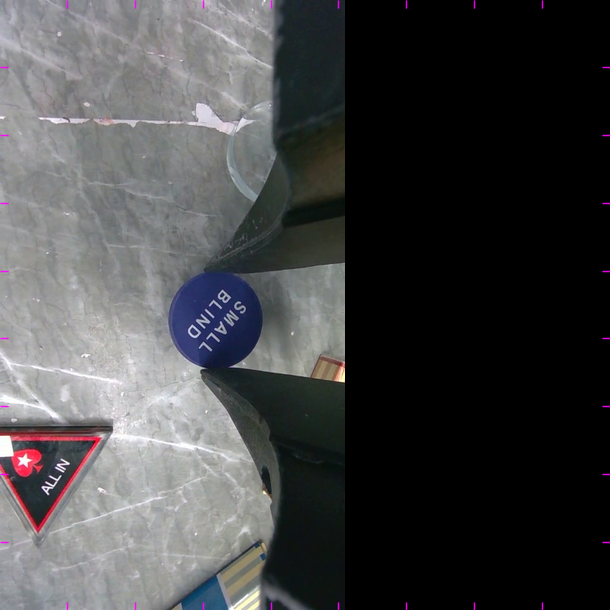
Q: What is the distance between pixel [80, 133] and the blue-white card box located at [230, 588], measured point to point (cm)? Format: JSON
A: {"answer_cm": 26.6}
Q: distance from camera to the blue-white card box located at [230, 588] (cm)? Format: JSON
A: {"answer_cm": 17.6}
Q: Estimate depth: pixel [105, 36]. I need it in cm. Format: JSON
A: {"answer_cm": 16.3}
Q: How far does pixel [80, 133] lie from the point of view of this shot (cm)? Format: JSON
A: {"answer_cm": 16.3}
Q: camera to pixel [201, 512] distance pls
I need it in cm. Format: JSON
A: {"answer_cm": 18.4}
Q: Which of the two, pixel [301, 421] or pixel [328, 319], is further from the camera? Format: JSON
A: {"answer": "pixel [328, 319]"}
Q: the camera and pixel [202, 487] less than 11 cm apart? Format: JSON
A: {"answer": false}
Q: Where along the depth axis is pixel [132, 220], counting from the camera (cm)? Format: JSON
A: {"answer_cm": 17.0}
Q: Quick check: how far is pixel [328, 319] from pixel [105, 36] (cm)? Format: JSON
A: {"answer_cm": 20.4}
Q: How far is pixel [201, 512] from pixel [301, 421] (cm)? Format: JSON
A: {"answer_cm": 14.7}
